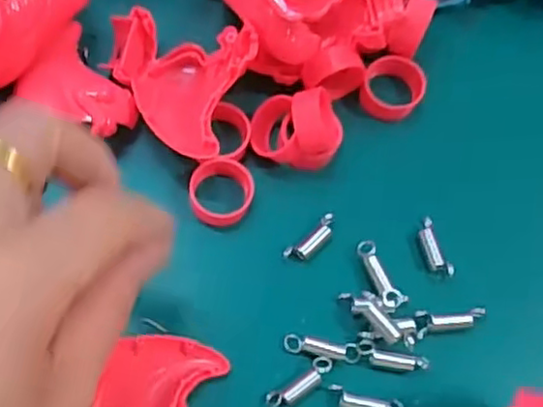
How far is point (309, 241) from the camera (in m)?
0.267
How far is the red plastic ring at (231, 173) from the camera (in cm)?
27.4
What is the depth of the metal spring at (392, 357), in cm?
25.3
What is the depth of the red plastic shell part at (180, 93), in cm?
27.4
